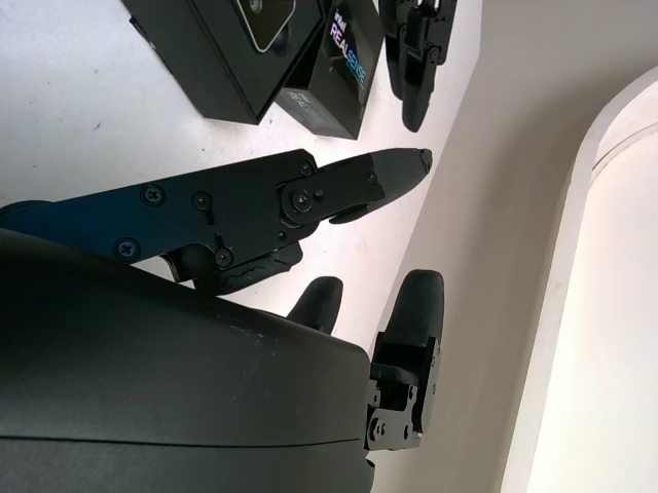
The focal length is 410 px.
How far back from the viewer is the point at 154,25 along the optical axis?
0.16 m

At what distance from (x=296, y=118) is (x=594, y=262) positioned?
0.57 metres

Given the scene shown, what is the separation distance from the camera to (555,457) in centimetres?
56.2

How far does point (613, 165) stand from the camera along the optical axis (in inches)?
26.76

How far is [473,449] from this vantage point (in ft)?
1.82

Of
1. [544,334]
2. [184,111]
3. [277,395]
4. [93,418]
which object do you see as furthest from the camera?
[544,334]

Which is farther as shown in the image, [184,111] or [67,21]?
[184,111]

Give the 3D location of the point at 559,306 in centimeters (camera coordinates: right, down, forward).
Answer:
(30.4, 8.1, 55.1)

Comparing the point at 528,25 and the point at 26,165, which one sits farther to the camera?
the point at 528,25

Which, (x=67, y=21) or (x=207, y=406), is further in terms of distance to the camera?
(x=67, y=21)

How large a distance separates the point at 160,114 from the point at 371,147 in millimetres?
272

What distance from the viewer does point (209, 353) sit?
0.06m

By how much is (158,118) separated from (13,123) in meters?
0.06

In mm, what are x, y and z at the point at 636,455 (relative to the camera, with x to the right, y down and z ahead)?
(400, 279, 536)

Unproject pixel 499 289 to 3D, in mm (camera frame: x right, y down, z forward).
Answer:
(253, 66, 632)

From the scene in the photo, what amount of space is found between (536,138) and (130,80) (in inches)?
27.43

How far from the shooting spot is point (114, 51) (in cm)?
15.9

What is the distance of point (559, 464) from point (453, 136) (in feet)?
1.80

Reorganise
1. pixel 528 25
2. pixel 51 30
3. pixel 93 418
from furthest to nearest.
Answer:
pixel 528 25, pixel 51 30, pixel 93 418

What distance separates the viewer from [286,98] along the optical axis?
0.813ft

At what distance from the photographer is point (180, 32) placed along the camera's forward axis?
0.16 m

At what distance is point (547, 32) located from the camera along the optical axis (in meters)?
0.76

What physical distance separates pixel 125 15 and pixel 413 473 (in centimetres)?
61.2
